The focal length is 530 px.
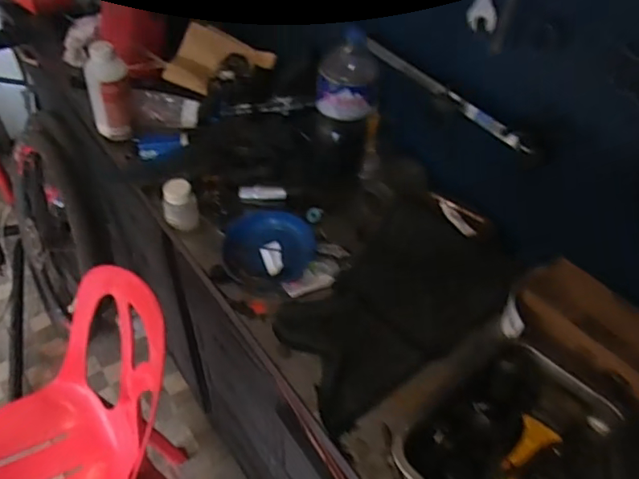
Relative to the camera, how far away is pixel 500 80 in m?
0.703

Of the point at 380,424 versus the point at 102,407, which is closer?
the point at 380,424

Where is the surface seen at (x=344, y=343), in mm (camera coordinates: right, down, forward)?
(34, 140, 708)

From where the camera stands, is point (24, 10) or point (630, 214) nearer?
point (630, 214)

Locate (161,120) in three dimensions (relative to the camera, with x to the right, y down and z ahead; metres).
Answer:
(-0.315, -0.236, 1.046)

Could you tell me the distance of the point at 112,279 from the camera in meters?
0.932

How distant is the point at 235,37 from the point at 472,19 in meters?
0.631

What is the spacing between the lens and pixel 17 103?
221.9 cm

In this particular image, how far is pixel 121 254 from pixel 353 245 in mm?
844

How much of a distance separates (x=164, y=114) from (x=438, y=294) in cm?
64.8

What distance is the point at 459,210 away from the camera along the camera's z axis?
830 mm

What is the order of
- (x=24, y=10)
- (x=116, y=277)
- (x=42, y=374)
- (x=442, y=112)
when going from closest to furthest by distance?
1. (x=442, y=112)
2. (x=116, y=277)
3. (x=24, y=10)
4. (x=42, y=374)

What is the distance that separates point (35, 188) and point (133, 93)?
95.3 centimetres

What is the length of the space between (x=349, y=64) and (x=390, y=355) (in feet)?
1.352

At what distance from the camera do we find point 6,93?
7.167 feet

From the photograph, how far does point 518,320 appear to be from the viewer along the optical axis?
71.2cm

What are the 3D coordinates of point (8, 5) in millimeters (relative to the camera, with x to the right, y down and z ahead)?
(-815, -614, 1376)

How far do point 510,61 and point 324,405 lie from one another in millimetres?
501

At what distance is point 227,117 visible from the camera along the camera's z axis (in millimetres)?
989

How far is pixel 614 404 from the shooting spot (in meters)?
0.636

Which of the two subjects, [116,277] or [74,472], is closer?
[116,277]

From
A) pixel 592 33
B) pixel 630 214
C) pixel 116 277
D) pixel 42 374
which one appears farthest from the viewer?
pixel 42 374

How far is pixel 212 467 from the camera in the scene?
145.1 centimetres
